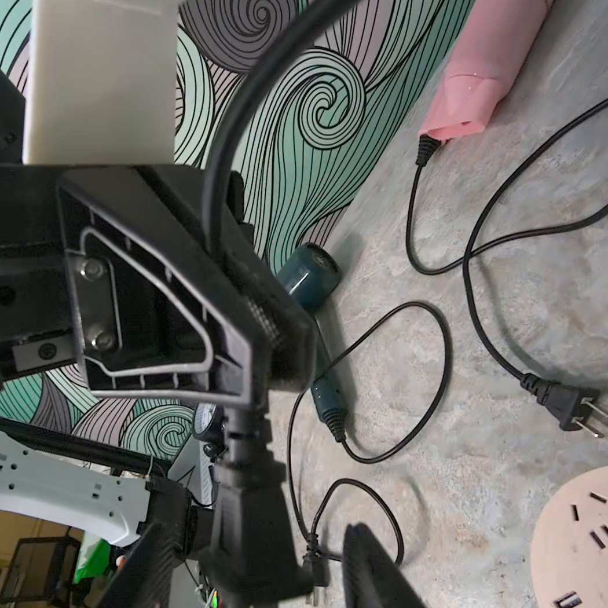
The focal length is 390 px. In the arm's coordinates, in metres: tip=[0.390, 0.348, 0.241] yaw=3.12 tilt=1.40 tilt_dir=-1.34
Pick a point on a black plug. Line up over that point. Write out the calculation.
Black plug: pixel (571, 401)
Where the gripper would land: (251, 547)
Gap right in the picture ≈ 0.030 m
Gap up in the picture ≈ 0.109 m
Picture right, in the arm's axes = (cos(yaw), sin(yaw)) = (cos(3.12), sin(3.12)) = (-1.000, 0.022)
Picture up, in the arm's axes = (-sin(yaw), cos(yaw)) = (-0.022, -1.000)
Move = gap right × picture right + gap up × picture up = 0.030 × (-1.000, 0.022) + 0.109 × (-0.022, -1.000) = (-0.032, -0.108) m
Goal = tip + move = (0.390, 0.348) + (-0.032, -0.108) = (0.358, 0.240) m
Distance to move = √((-0.032)² + (-0.108)²) = 0.113 m
Lined up to begin with (within 0.02 m)? 0.113 ≥ 0.02, so no
